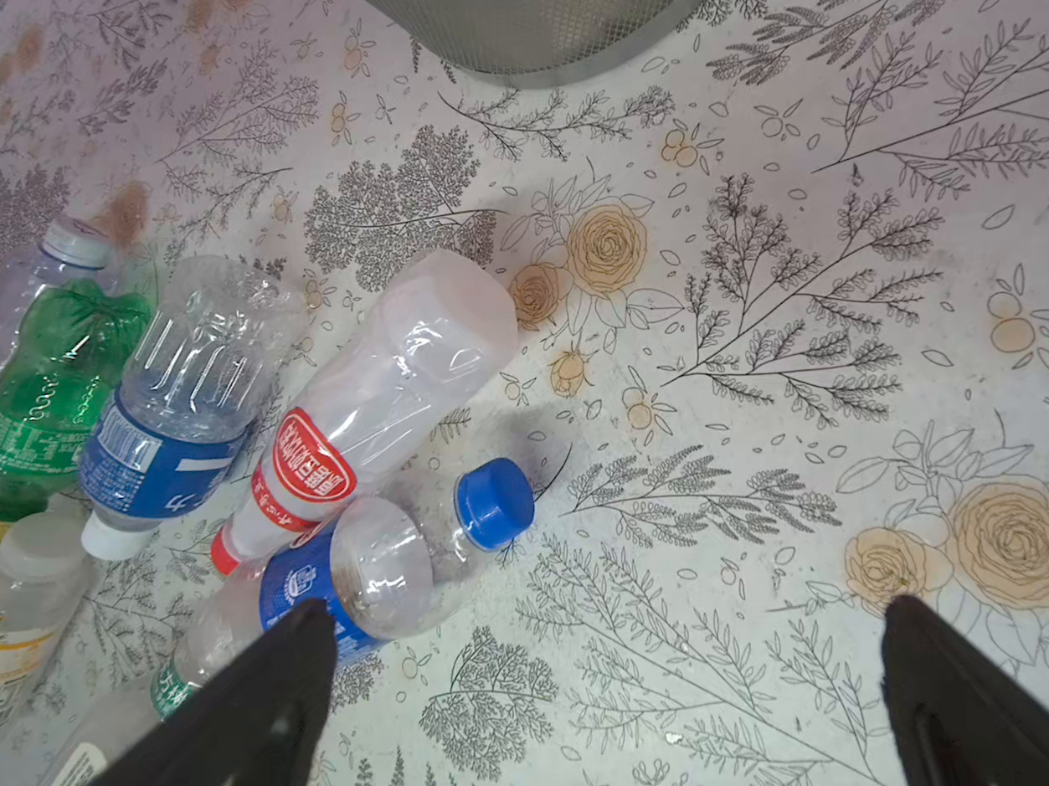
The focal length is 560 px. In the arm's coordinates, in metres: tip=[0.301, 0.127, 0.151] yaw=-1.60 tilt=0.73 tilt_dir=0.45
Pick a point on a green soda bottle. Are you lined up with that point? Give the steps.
Green soda bottle: pixel (79, 326)
Going straight down, the gripper lands at: (741, 507)
Error right in the image ≈ -0.368 m
Error up in the image ≈ 0.082 m
Image right, in the arm's axes = (cos(yaw), sin(yaw)) = (cos(-1.60), sin(-1.60)) = (-0.029, -1.000)
Image up, in the arm's axes = (-sin(yaw), cos(yaw)) = (1.000, -0.029)
Move = error right · image right + error up · image up = -0.368 · (-0.029, -1.000) + 0.082 · (1.000, -0.029) = (0.093, 0.366) m
Target = tip + move = (0.301, 0.127) + (0.093, 0.366) = (0.394, 0.493) m
Length of the move = √(0.093² + 0.366²) = 0.378 m
Lined up (within 0.02 m)? 0.378 ≥ 0.02, so no
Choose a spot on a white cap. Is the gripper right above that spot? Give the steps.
White cap: pixel (74, 243)
Going straight down, the gripper lands at: (741, 507)
Error right in the image ≈ -0.404 m
Error up in the image ≈ 0.136 m
Image right, in the arm's axes = (cos(yaw), sin(yaw)) = (cos(-1.60), sin(-1.60)) = (-0.029, -1.000)
Image up, in the arm's axes = (-sin(yaw), cos(yaw)) = (1.000, -0.029)
Move = error right · image right + error up · image up = -0.404 · (-0.029, -1.000) + 0.136 · (1.000, -0.029) = (0.148, 0.400) m
Target = tip + move = (0.301, 0.127) + (0.148, 0.400) = (0.449, 0.527) m
Length of the move = √(0.148² + 0.400²) = 0.427 m
Lined up (within 0.02 m)? 0.427 ≥ 0.02, so no
